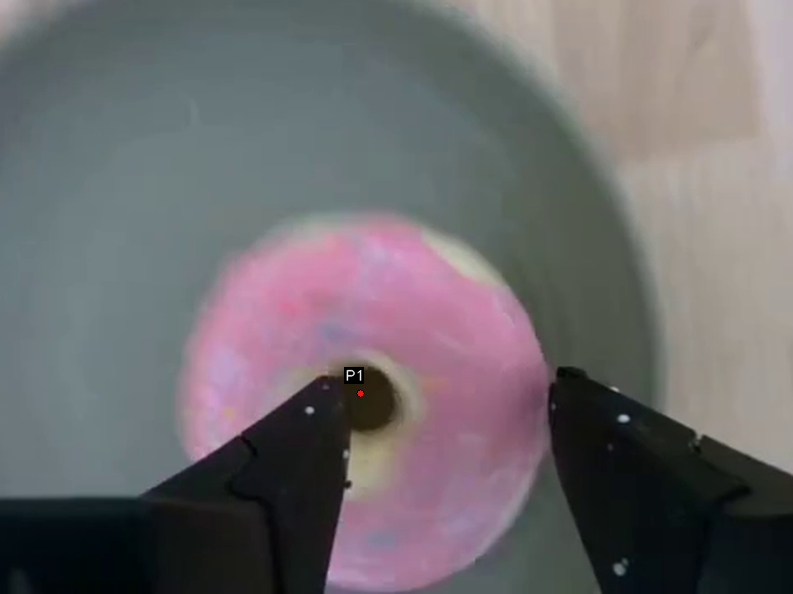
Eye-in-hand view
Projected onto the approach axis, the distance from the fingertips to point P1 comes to 0.9 cm.
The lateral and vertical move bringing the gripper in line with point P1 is 1.9 cm to the left and 0.7 cm down.
